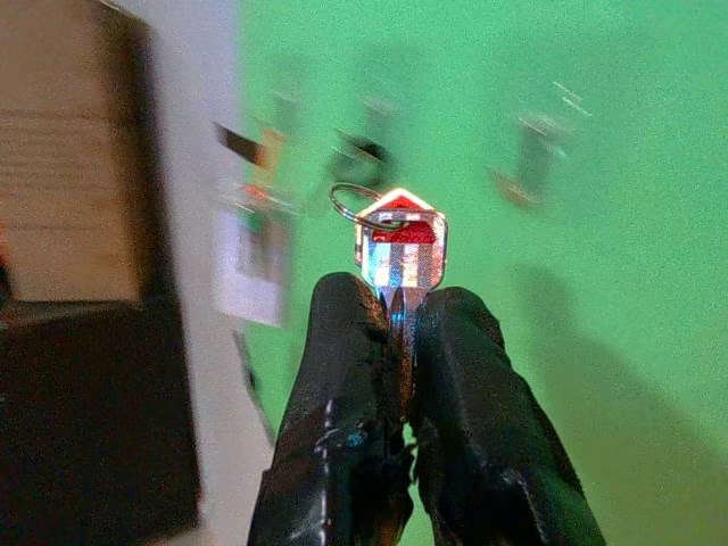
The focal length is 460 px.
depth from camera for the point at (x=349, y=168)
Options: 0.160 m | 0.233 m
0.233 m
Not the pixel distance, the real one: how far is the point at (x=378, y=27) from the key near (x=398, y=254)?
Options: 0.143 m | 0.070 m | 0.100 m
0.143 m
Find the distance between the point at (x=349, y=168) and the point at (x=648, y=191).
Options: 0.076 m | 0.268 m | 0.040 m | 0.142 m
0.142 m
The key near (x=398, y=254) nearer to the lens than the point at (x=299, y=134)?
Options: No | Yes
Yes
What distance is there between the point at (x=504, y=180) and the point at (x=399, y=258)?
Options: 0.310 m | 0.150 m | 0.072 m | 0.035 m
0.072 m
I need to know which of the point at (x=504, y=180) and the point at (x=648, y=191) is farther from the camera.
Options: the point at (x=648, y=191) | the point at (x=504, y=180)
the point at (x=504, y=180)
